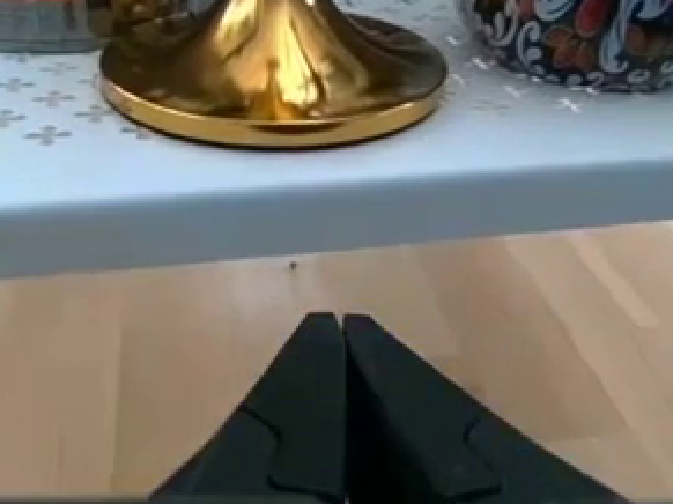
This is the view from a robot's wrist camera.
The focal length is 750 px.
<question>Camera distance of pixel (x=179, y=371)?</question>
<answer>The depth is 11.6 inches.</answer>
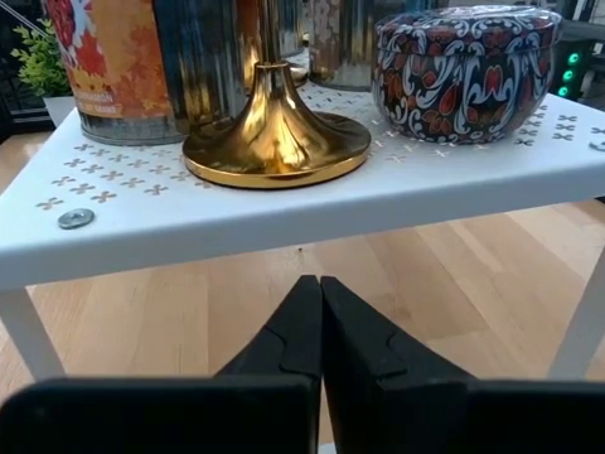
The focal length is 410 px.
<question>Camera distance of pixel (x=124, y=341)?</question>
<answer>The depth is 10.8 inches.</answer>
